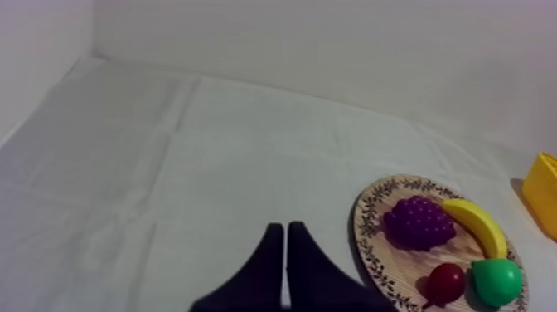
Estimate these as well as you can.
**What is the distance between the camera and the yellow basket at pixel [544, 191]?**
About 54.5 cm.

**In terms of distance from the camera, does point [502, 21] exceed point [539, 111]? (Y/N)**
N.

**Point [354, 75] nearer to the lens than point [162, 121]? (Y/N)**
N.

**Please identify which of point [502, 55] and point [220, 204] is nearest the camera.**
Point [220, 204].

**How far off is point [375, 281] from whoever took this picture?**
About 33.1 cm.

